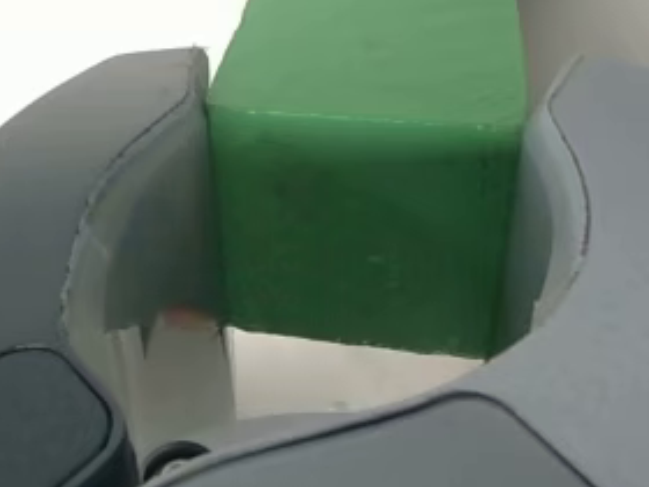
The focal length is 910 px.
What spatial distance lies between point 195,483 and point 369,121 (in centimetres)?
5.3

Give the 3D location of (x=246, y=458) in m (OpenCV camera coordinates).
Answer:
(-0.005, 0.014, 0.062)

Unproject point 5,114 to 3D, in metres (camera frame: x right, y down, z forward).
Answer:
(-0.102, -0.041, 0.278)

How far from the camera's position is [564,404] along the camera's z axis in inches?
2.56

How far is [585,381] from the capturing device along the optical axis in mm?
67

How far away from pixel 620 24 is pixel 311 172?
16.4cm

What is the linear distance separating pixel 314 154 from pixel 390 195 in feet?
0.034

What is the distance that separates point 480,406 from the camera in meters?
0.065

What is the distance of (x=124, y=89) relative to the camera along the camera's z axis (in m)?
0.103

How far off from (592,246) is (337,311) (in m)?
0.047

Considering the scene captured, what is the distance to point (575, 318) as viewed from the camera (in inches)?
2.80

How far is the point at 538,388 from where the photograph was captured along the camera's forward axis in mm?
66

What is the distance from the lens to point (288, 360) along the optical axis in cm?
34.1

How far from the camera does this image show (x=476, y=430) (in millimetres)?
64

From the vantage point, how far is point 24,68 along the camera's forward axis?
0.266 m

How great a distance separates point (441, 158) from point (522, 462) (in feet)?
0.159

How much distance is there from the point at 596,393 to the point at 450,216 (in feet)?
0.147

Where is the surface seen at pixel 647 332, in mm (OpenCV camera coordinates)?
(23, 6, 70)
